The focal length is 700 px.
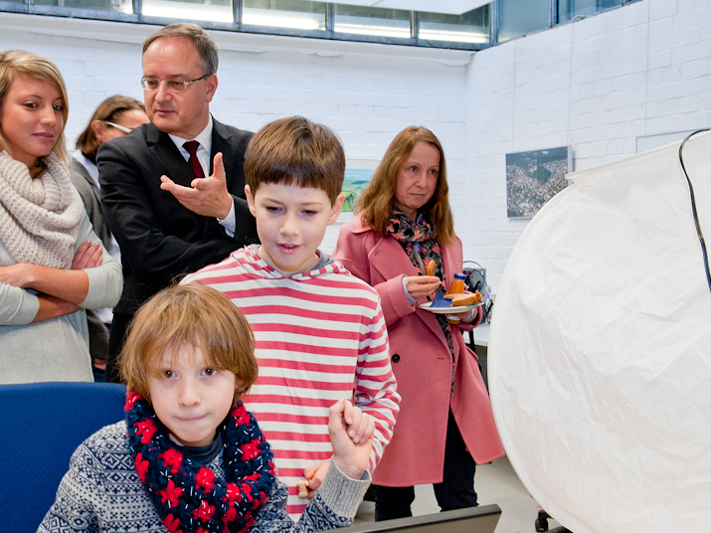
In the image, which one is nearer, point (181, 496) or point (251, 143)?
point (181, 496)

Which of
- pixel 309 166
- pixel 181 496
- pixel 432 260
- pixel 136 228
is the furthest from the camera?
pixel 432 260

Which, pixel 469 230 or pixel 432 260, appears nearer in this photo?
pixel 432 260

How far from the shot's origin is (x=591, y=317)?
0.69m

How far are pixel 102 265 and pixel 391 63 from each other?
3670mm

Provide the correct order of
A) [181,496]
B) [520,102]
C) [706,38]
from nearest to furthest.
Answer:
[181,496] < [706,38] < [520,102]

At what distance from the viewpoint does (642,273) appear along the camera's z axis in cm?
65

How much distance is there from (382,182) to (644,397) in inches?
70.4

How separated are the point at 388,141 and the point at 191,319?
13.7 feet

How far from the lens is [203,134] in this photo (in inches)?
71.1

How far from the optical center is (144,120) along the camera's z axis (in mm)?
2789

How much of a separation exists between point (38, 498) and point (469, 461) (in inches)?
59.4

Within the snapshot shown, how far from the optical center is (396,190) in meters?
2.35

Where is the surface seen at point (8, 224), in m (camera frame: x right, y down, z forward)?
(-0.79, -0.10, 1.57)

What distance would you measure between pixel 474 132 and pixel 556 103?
0.78 metres

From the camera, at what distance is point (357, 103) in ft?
16.0

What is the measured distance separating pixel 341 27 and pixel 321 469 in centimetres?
419

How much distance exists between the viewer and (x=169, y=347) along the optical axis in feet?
2.90

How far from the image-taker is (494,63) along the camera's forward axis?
16.4 feet

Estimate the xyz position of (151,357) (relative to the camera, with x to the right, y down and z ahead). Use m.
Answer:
(-0.26, 0.12, 0.88)

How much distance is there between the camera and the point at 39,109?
1627mm

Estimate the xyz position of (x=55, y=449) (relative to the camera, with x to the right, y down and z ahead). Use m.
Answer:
(-0.48, 0.29, 1.10)
